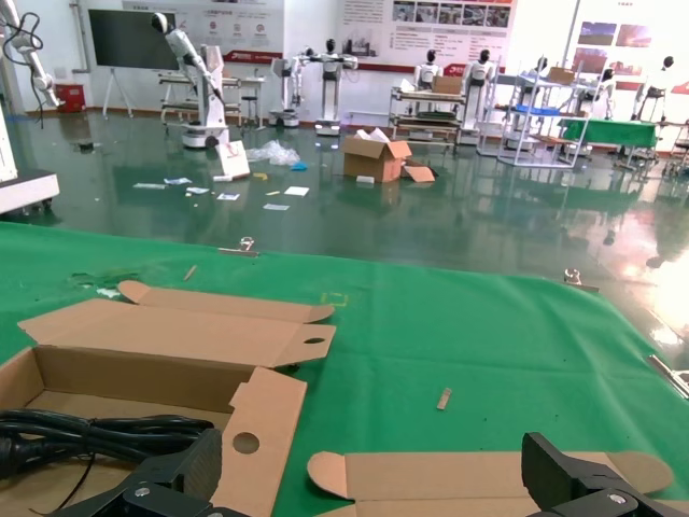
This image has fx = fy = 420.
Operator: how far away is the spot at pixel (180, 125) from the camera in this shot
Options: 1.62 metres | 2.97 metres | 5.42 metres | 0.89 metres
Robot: 5.42 metres
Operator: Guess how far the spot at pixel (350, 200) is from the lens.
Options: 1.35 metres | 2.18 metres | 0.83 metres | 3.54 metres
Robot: 3.54 metres
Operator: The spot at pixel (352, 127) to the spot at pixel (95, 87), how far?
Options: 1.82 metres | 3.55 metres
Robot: 3.55 metres
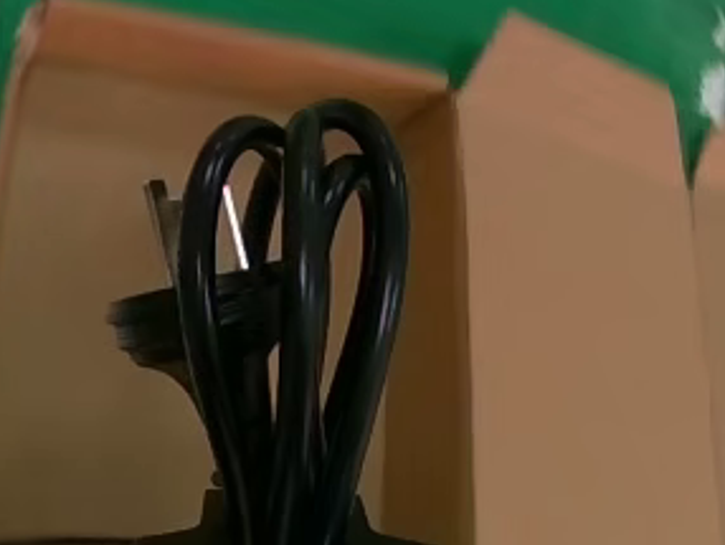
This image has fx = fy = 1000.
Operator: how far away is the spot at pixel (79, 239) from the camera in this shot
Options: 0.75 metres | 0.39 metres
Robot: 0.39 metres
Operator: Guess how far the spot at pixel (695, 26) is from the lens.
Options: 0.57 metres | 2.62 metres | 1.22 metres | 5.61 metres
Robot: 0.57 metres
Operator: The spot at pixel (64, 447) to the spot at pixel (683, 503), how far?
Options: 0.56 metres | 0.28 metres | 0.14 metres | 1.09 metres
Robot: 0.28 metres
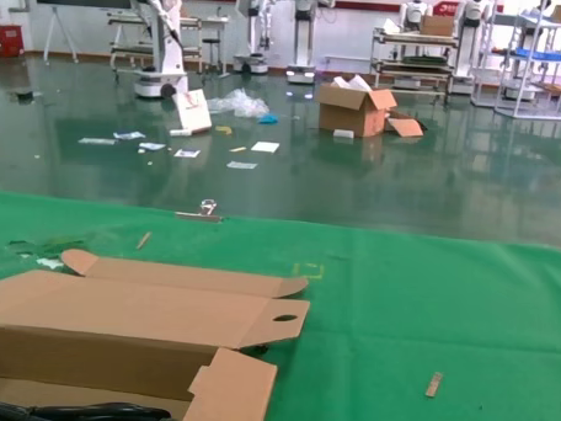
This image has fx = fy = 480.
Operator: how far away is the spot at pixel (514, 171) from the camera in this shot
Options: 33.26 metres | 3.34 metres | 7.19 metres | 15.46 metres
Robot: 3.34 metres
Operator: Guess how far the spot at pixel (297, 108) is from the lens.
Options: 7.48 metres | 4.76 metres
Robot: 4.76 metres
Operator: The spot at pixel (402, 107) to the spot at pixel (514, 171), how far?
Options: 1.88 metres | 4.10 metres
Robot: 1.88 metres
